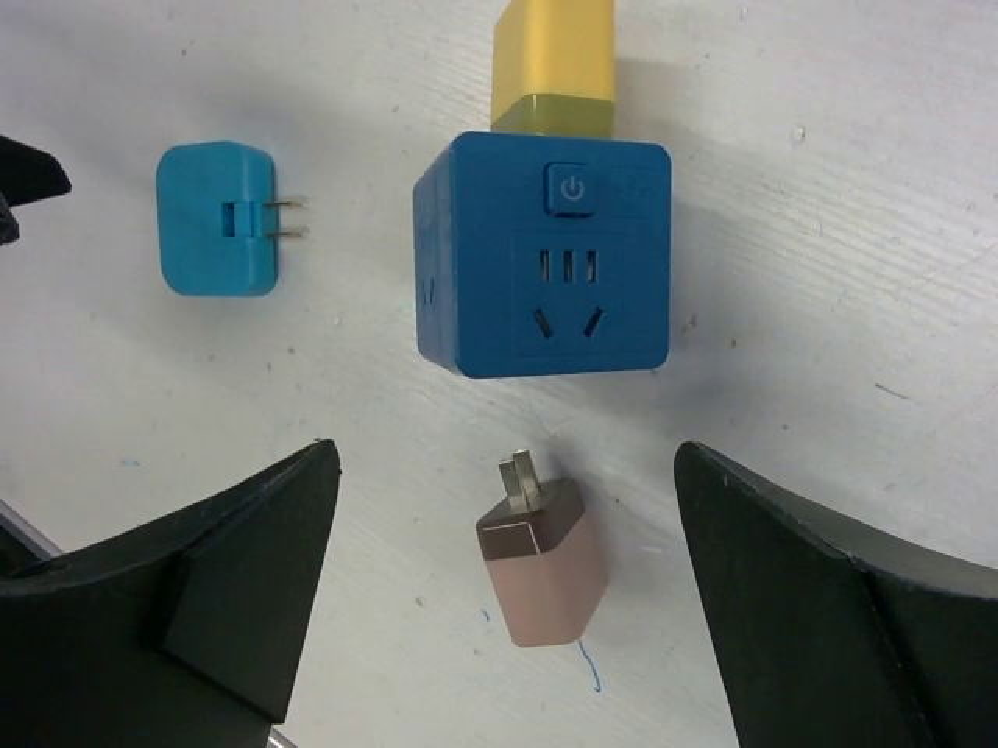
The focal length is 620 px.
Question: Should the gripper head right in the camera's view if it wants to get sideways closer to the teal adapter? Format: JSON
Answer: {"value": "no"}

Question: If the arm drove the camera straight at either of the blue cube socket or the teal adapter at the same speed, which would leave more time to stop before impact? Format: JSON
Answer: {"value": "the teal adapter"}

Question: If columns are counted from the image's left edge, is the teal adapter's column number minus the yellow plug at column 552, row 63's negative or positive? Format: JSON
Answer: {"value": "negative"}

